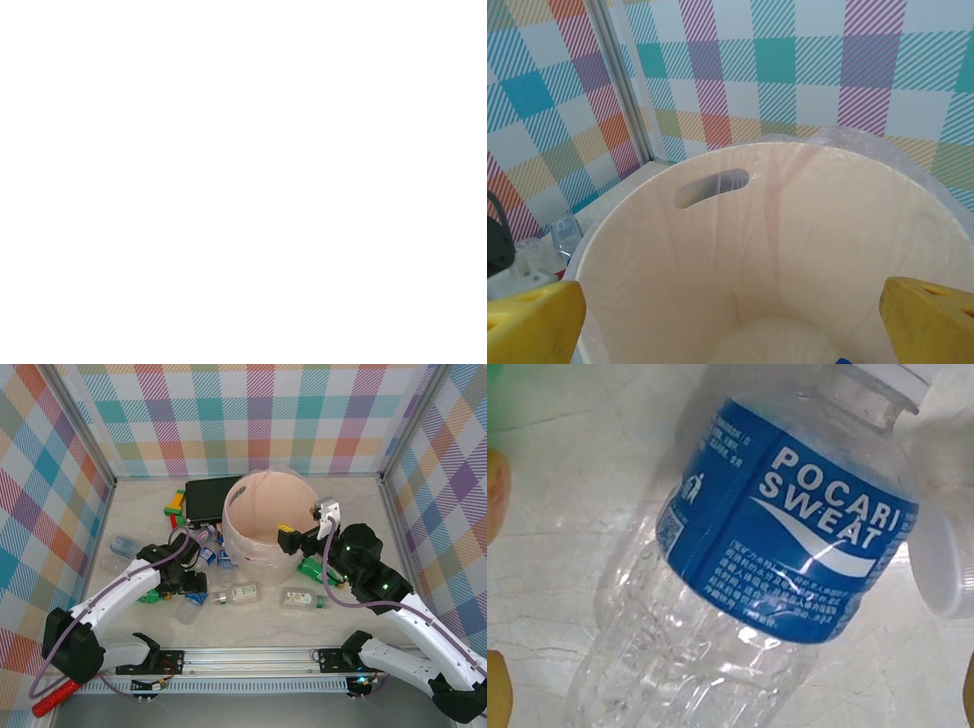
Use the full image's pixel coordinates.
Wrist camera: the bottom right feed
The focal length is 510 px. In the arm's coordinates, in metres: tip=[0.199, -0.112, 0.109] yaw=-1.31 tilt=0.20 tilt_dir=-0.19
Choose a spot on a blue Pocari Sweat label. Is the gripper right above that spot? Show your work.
Blue Pocari Sweat label: at (778, 523)
Going straight down, the gripper lands at: (723, 590)
Offset right in the picture ≈ 0.013 m
Offset up in the picture ≈ 0.017 m
Picture right, in the arm's axes = (cos(yaw), sin(yaw)) = (cos(-1.31), sin(-1.31)) = (0.258, -0.966)
Picture up, in the arm's axes = (-sin(yaw), cos(yaw)) = (0.966, 0.258)
Move = offset right × picture right + offset up × picture up = 0.013 × (0.258, -0.966) + 0.017 × (0.966, 0.258) = (0.020, -0.008) m
Goal = tip + move = (0.199, -0.112) + (0.020, -0.008) = (0.219, -0.120) m
Distance to move = √(0.020² + (-0.008)²) = 0.022 m
Lined up (within 0.02 m)? 0.022 ≥ 0.02, so no
